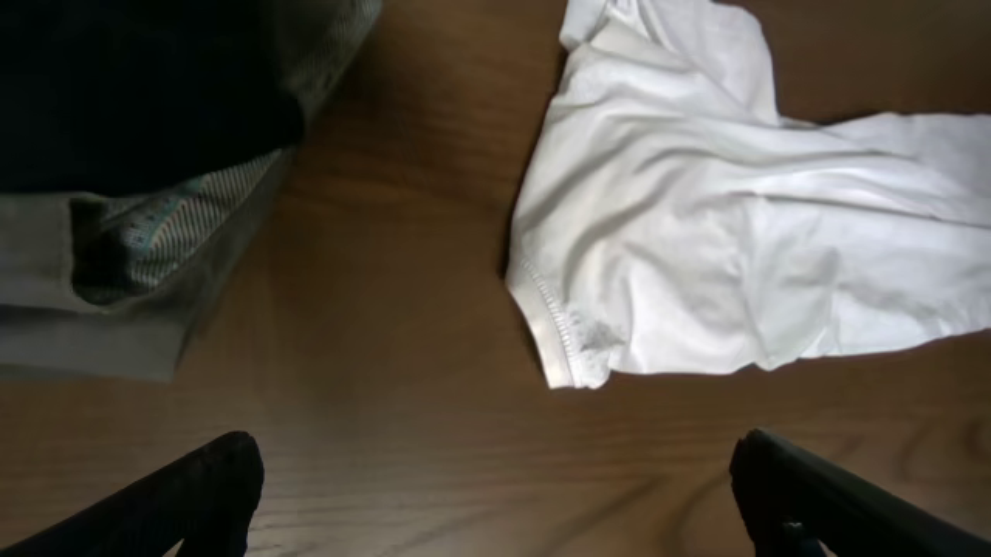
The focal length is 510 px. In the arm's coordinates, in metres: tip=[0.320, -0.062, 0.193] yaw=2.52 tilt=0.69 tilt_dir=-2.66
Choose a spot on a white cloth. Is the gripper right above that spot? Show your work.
White cloth: pixel (740, 237)
Spot straight below the gripper: (370, 386)
Offset right in the picture ≈ 0.263 m
Offset up in the picture ≈ 0.106 m
Picture right, in the arm's axes = (cos(yaw), sin(yaw)) = (cos(2.52), sin(2.52)) = (-0.813, 0.582)
Picture up, in the arm's axes = (-sin(yaw), cos(yaw)) = (-0.582, -0.813)
Move = offset right · picture right + offset up · picture up = 0.263 · (-0.813, 0.582) + 0.106 · (-0.582, -0.813) = (-0.276, 0.067) m
Goal = tip + move = (0.320, -0.062) + (-0.276, 0.067) = (0.044, 0.005) m
Length of the move = √((-0.276)² + 0.067²) = 0.284 m
Lined up (within 0.02 m)? 0.284 ≥ 0.02, so no
